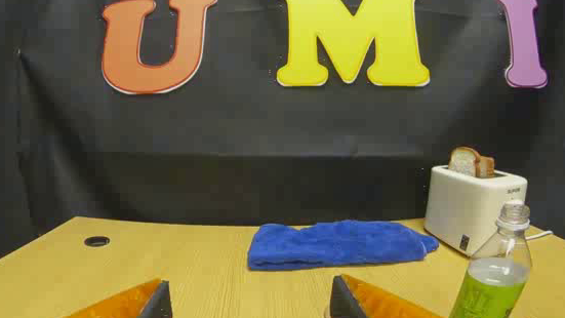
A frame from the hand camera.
Query: Less than 47 in between the lens and the surface at (394, 97)? Return a boolean.
Result: true
Query: How far does the surface at (405, 313) sit from the surface at (338, 142)? A rough figure will do.
Result: 24 in
Query: How far is the surface at (394, 97) to the surface at (14, 37)? A rough figure will do.
Result: 40 in
Query: Can you tell how far the surface at (292, 161) is from the camera? A rough figure will do.
Result: 27 in
